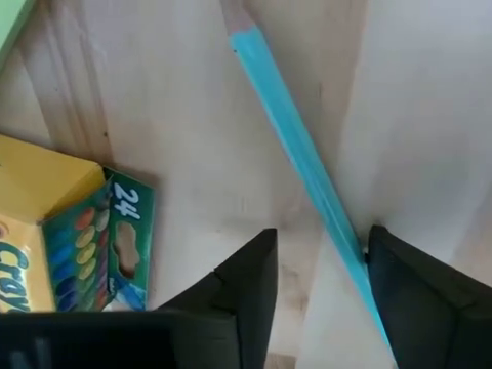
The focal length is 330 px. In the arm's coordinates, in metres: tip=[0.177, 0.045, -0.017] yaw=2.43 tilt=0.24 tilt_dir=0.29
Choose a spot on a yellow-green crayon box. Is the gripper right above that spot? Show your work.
Yellow-green crayon box: at (35, 190)
Going straight down, the gripper lands at: (323, 243)
Offset right in the image ≈ -0.075 m
Offset up in the image ≈ 0.028 m
Image right, in the arm's axes = (cos(yaw), sin(yaw)) = (cos(2.43), sin(2.43)) = (-0.757, 0.653)
Image up, in the arm's axes = (-sin(yaw), cos(yaw)) = (-0.653, -0.757)
Move = offset right * image right + offset up * image up = -0.075 * (-0.757, 0.653) + 0.028 * (-0.653, -0.757) = (0.038, -0.070) m
Goal = tip + move = (0.177, 0.045) + (0.038, -0.070) = (0.215, -0.025) m
Length of the move = sqrt(0.038^2 + (-0.070)^2) = 0.080 m
Lined up (within 0.02 m)? 0.080 >= 0.02, so no
